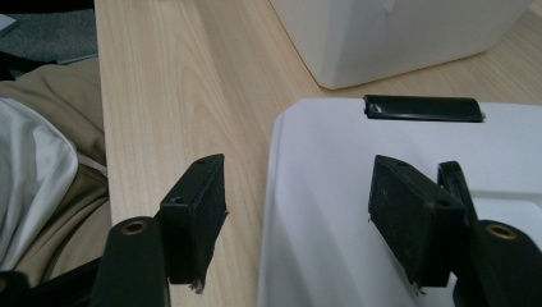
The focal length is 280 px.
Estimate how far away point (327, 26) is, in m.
0.17
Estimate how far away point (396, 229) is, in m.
0.08
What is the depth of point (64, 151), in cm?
28.0
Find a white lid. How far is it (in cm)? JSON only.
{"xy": [320, 243], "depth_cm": 13.1}
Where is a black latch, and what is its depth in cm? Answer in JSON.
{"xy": [422, 108], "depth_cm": 16.6}
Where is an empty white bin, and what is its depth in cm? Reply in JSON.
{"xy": [395, 39], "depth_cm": 17.8}
